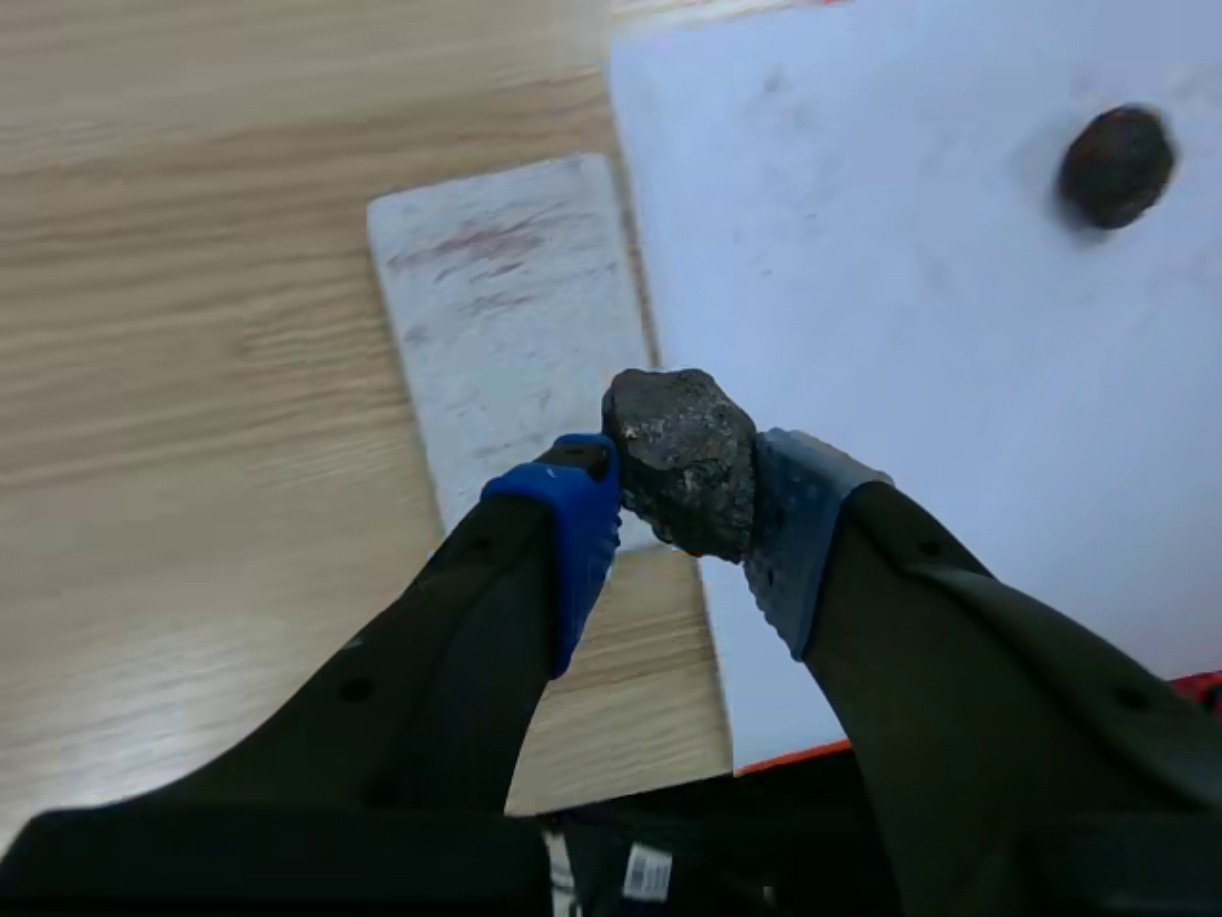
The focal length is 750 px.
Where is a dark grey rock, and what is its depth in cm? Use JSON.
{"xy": [684, 440], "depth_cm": 12.3}
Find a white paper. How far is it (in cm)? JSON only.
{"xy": [863, 253], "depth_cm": 19.9}
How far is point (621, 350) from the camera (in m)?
0.187
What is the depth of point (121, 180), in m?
0.184
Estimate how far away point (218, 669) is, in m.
0.206
